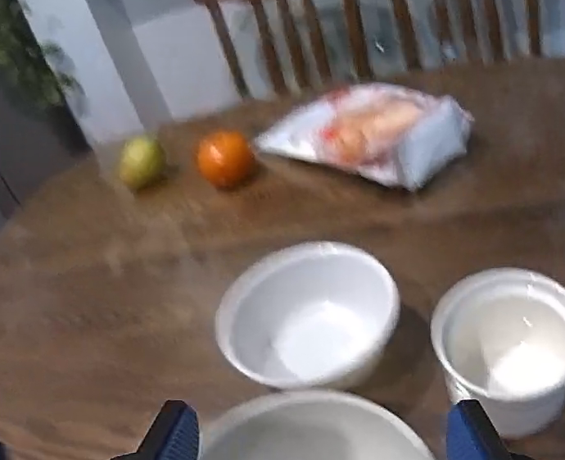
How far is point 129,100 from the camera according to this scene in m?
1.482

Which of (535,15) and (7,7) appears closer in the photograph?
(535,15)

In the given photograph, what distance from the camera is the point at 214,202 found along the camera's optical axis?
1.767ft

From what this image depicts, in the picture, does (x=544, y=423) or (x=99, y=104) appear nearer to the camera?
(x=544, y=423)

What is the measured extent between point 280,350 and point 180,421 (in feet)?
0.819

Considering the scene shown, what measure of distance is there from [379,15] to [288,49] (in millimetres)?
285

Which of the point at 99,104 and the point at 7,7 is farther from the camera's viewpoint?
the point at 99,104

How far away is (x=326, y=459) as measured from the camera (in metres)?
0.244

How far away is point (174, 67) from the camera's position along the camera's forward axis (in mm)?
1550

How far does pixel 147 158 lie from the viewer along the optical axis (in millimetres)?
590

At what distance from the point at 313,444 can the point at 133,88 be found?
144.9cm

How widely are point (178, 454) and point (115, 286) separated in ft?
1.345

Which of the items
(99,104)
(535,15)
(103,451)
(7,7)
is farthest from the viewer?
(99,104)

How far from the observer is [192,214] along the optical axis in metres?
0.536

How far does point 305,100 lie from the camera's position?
0.680 meters

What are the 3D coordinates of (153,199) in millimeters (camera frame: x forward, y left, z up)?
(592, 155, 38)

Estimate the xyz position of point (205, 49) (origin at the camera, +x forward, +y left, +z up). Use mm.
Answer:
(1495, 246, 563)

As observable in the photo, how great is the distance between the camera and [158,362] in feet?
1.251

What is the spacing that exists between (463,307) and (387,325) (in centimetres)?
4.4

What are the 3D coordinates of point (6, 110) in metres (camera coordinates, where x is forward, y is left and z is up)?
(1.278, 0.800, 0.358)

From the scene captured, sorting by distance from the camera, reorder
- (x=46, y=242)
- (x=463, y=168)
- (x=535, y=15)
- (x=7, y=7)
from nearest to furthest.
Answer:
(x=463, y=168)
(x=46, y=242)
(x=535, y=15)
(x=7, y=7)

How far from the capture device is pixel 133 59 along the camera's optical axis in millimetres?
1489

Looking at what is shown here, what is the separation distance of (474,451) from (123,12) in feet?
5.329
